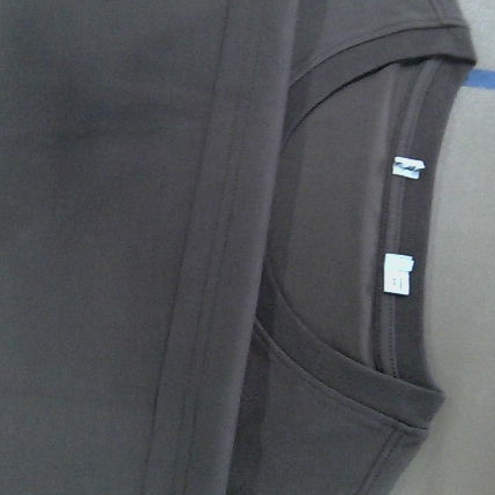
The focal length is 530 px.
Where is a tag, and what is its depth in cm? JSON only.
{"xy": [406, 167], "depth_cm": 26.3}
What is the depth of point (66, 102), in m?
0.281
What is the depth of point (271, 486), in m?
0.245
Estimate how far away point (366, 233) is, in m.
0.260
